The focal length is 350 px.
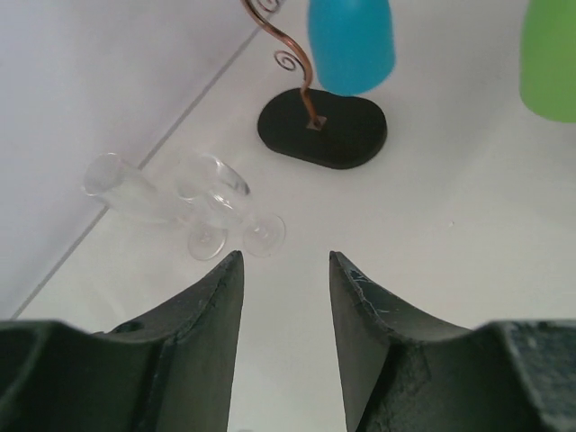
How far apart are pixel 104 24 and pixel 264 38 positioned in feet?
0.97

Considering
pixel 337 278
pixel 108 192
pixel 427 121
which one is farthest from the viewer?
pixel 427 121

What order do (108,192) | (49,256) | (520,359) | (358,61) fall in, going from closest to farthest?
(520,359) < (358,61) < (108,192) < (49,256)

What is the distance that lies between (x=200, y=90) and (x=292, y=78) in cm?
21.2

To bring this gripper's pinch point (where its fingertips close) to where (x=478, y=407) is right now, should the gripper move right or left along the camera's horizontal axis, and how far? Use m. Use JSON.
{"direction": "right", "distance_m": 0.023}

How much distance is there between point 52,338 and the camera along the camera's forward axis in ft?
0.12

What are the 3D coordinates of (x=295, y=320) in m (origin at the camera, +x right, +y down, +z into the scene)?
(0.006, 0.135, 0.454)

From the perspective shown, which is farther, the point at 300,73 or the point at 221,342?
the point at 300,73

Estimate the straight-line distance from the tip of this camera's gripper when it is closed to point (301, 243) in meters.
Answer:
0.35

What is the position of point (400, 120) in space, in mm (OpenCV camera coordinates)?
(162, -143, 516)

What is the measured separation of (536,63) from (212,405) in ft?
0.87

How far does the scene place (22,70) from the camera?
0.50 m

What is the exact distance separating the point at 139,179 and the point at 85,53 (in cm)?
30.5

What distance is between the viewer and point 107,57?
22.57 inches

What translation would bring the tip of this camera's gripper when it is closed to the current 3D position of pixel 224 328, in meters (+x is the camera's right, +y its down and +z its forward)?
(-0.017, 0.014, -0.046)

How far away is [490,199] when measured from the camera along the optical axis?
42.5 cm

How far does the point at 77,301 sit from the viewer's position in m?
0.61

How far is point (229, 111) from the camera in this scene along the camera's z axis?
0.66 m

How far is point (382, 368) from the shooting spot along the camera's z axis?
0.07m

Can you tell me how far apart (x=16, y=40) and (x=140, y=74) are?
18.3 cm

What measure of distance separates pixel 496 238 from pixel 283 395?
315 millimetres

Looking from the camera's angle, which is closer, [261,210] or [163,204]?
[163,204]

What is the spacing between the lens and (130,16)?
568 mm

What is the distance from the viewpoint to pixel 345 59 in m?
0.32

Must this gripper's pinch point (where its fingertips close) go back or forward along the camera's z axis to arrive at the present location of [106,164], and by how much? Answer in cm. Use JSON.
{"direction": "forward", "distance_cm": 23.4}

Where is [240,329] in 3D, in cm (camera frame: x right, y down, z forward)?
(-6.8, 15.4, 47.6)

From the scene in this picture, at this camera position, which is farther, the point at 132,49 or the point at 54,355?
the point at 132,49
